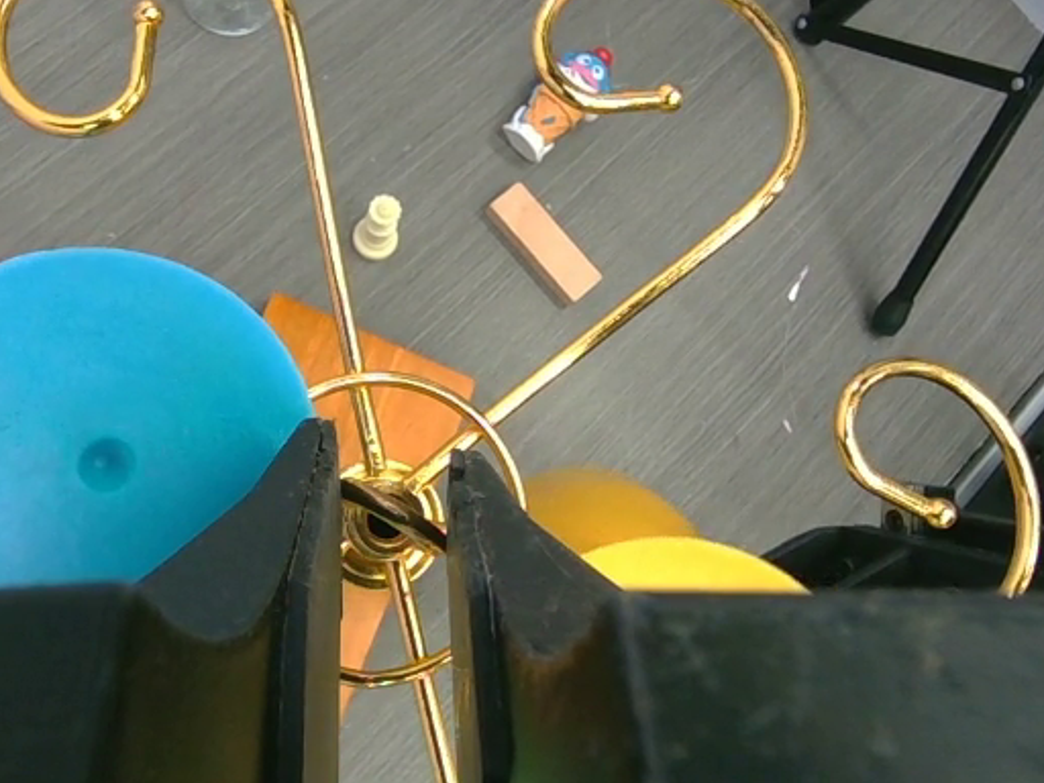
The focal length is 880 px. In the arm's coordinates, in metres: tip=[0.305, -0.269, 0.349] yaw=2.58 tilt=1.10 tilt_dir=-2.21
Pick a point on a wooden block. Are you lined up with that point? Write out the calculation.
Wooden block: at (539, 239)
Spot straight below the gripper: (392, 464)
Error right in the image: about 0.125 m
Error up in the image: about 0.160 m
Image right, in the arm's axes = (cos(yaw), sin(yaw)) = (cos(2.58), sin(2.58)) = (-0.846, 0.533)
Image up, in the arm's axes = (-sin(yaw), cos(yaw)) = (-0.533, -0.846)
Move = error right * image right + error up * image up = 0.125 * (-0.846, 0.533) + 0.160 * (-0.533, -0.846) = (-0.191, -0.069) m
Target = tip + move = (0.305, -0.269) + (-0.191, -0.069) = (0.114, -0.338) m
Length of the move = sqrt((-0.191)^2 + (-0.069)^2) = 0.203 m
Lined up (within 0.02 m)? 0.203 >= 0.02, so no
